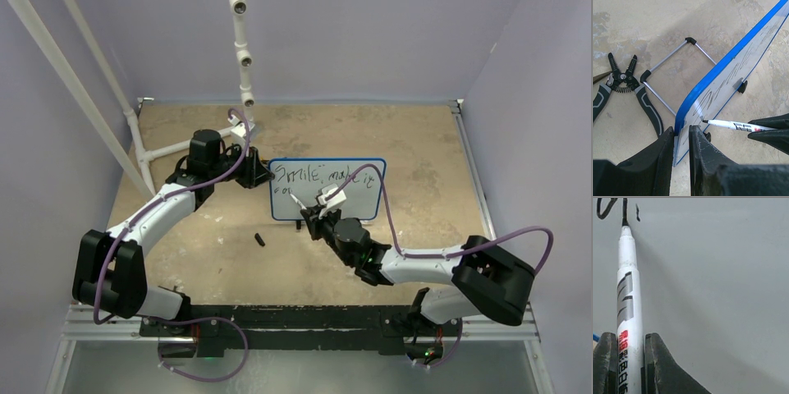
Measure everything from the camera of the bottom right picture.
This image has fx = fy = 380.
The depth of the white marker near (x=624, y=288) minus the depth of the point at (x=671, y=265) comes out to -2.9 cm.
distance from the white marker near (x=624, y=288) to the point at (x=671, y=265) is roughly 3.6 cm
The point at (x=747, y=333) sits 18.9 cm from the camera.
